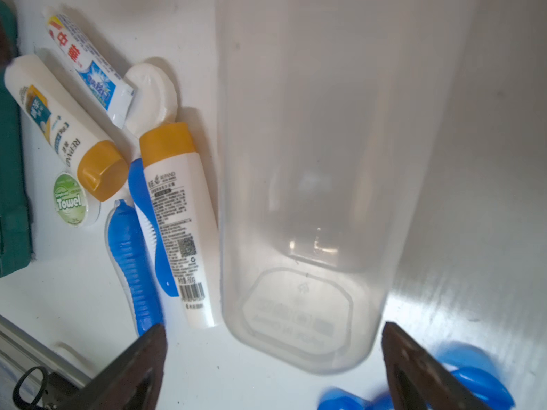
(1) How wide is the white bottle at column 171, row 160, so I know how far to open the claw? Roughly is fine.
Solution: 4 cm
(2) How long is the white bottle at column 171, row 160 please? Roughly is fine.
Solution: 12 cm
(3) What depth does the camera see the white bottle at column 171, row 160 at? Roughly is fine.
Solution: 14 cm
